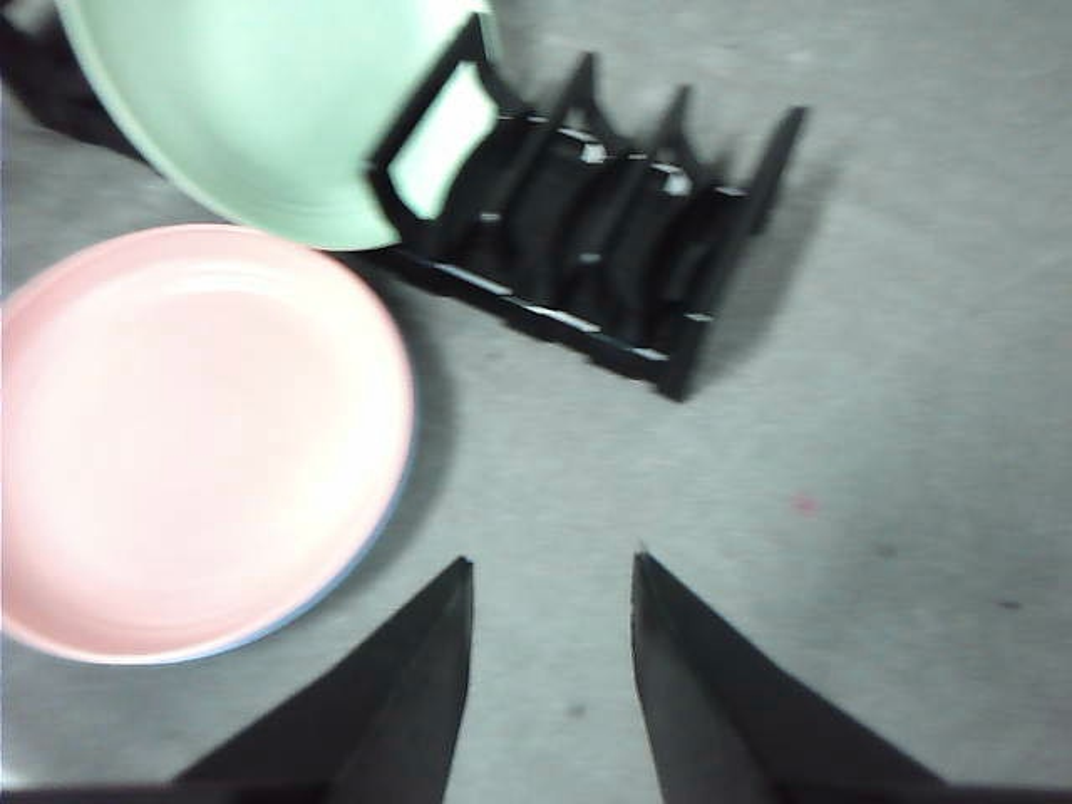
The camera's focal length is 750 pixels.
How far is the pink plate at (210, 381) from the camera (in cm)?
34.3
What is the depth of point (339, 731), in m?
0.074
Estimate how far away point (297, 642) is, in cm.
32.4
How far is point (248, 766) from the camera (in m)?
0.069
